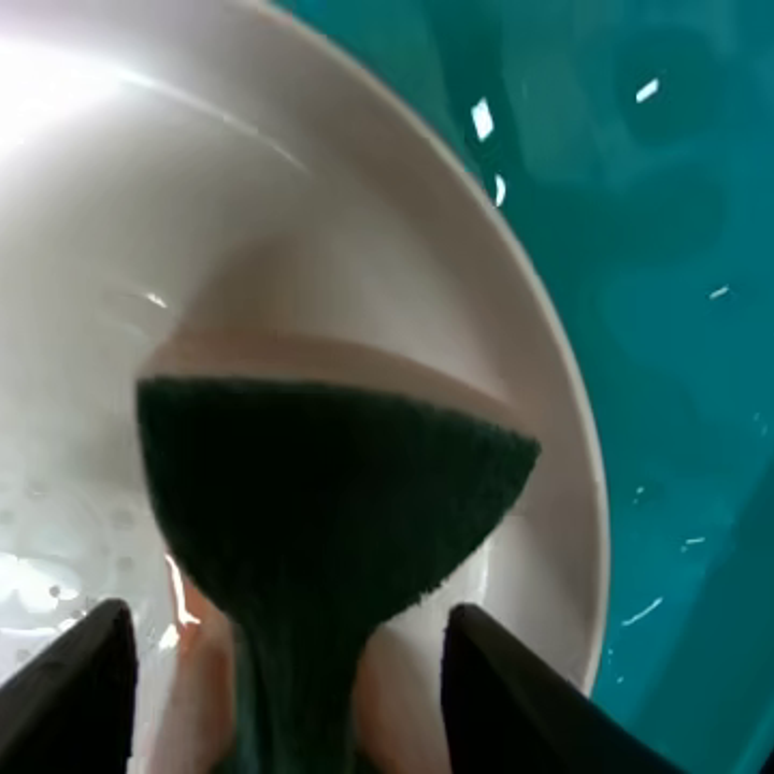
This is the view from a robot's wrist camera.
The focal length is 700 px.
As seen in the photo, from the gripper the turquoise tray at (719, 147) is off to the right.
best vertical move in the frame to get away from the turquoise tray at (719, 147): down
